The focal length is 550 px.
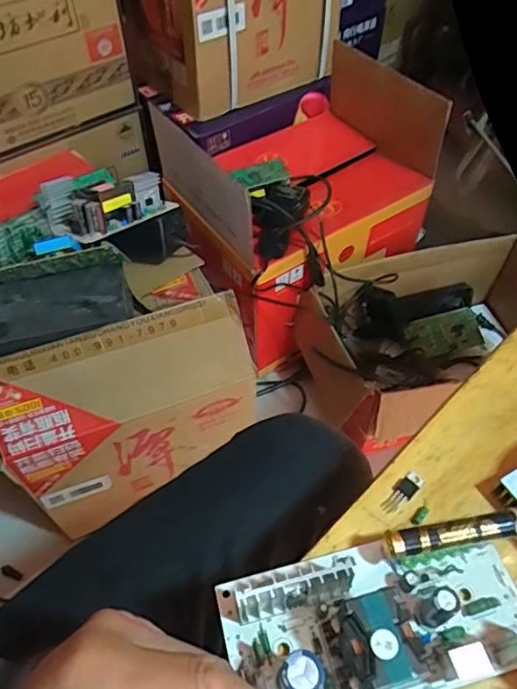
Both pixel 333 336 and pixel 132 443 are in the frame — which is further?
pixel 333 336

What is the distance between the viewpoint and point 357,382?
31.36 inches

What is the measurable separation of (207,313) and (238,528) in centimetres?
31.9

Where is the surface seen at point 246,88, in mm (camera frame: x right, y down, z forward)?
(-21, -452, 967)

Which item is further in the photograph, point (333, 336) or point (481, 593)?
point (333, 336)

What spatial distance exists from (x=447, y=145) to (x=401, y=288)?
0.40 meters

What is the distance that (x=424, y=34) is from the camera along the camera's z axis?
4.822ft

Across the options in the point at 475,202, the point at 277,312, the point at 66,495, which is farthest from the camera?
the point at 475,202

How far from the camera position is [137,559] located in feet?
1.18

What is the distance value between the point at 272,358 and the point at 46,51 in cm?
62.5

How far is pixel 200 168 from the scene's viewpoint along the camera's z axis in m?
0.94

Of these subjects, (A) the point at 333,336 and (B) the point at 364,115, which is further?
(B) the point at 364,115

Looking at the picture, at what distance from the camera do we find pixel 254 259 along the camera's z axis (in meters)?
0.81

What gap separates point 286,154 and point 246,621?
90.4 cm

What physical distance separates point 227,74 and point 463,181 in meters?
0.58

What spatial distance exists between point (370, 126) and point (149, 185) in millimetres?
459

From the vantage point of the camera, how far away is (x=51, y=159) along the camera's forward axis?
0.97 meters

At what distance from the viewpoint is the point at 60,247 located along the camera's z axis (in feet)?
2.09

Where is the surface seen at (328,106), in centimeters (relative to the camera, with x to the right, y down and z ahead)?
(13.5, -46.3, 106.2)

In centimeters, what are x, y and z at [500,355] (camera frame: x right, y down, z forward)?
(16.5, 0.7, 37.1)

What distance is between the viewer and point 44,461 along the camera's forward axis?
644 mm

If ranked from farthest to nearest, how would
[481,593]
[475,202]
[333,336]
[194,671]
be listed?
[475,202] → [333,336] → [481,593] → [194,671]

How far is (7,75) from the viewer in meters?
0.85
